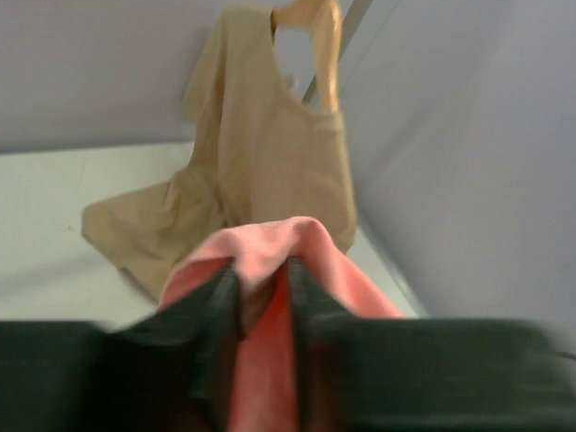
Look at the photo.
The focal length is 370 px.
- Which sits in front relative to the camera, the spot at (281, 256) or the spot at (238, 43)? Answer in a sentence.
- The spot at (281, 256) is nearer the lens.
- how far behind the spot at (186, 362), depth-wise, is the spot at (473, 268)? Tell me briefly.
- 70.0 cm more distance.
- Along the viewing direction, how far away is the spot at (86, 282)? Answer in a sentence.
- It's about 55.1 cm away.
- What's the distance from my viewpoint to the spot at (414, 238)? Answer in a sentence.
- I'd estimate 85.6 cm.
